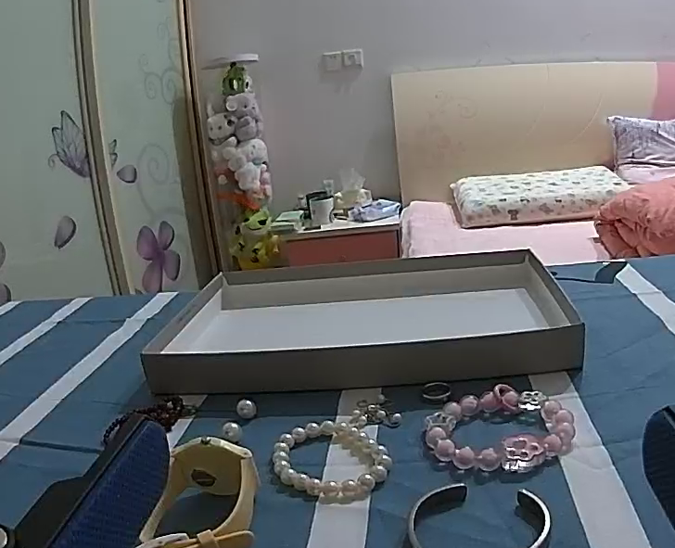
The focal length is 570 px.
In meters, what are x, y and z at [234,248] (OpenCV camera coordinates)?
(-0.429, -0.101, 2.349)

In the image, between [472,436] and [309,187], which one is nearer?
[472,436]

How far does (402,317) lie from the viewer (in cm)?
49.9

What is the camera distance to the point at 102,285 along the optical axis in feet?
5.49

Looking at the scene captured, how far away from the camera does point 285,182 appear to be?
2.44 m

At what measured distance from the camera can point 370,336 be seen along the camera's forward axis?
469 millimetres

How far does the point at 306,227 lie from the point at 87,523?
211.9cm

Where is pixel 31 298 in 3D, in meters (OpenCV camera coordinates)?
(-0.787, 0.067, 1.315)

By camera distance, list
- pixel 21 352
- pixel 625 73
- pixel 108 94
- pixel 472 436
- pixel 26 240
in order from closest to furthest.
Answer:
pixel 472 436 < pixel 21 352 < pixel 26 240 < pixel 108 94 < pixel 625 73

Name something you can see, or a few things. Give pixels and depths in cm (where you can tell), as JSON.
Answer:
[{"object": "bed", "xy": [641, 205], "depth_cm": 121.2}, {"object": "dark cuff bangle", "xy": [477, 540]}, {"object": "yellow watch", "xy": [204, 506], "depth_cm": 28.1}, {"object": "pearl bracelet", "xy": [332, 462]}, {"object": "small ring", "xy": [438, 391]}, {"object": "grey tray", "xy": [362, 361], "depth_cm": 37.7}]

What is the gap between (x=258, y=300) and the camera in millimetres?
578

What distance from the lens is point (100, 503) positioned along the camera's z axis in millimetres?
82

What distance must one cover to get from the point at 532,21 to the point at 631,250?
1.25 meters

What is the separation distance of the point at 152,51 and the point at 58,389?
188.6 centimetres

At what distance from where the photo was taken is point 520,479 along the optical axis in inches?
10.53

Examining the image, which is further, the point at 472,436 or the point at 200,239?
the point at 200,239

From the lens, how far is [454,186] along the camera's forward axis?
2.17 metres

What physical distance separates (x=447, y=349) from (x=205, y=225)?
221.8 centimetres
